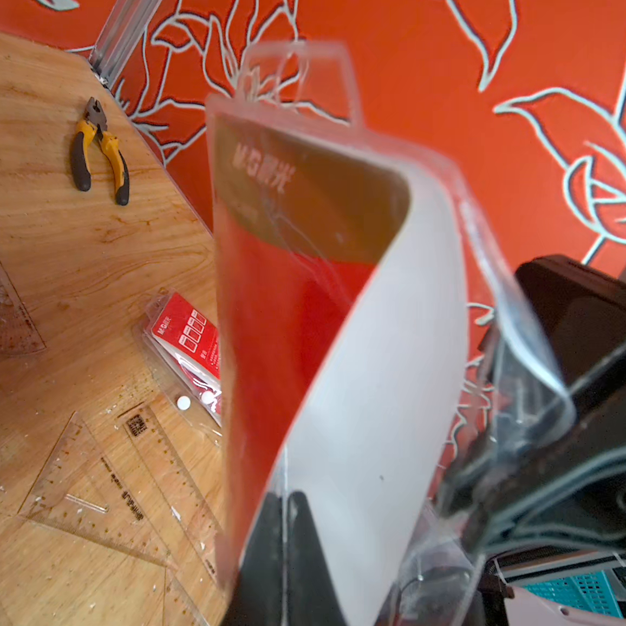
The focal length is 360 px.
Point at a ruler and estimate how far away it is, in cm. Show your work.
Location: (156, 451)
Edge pixels: (131, 410), (215, 551)
Apparent size = √((215 − 131)² + (551 − 410)²) = 164 px
Real size ≈ 13.1 cm
Depth = focal length × real size ÷ apparent size = 360 × 13.1 ÷ 164 = 28.8 cm
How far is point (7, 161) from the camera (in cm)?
35.4
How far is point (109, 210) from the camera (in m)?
0.420
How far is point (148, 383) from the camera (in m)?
0.340
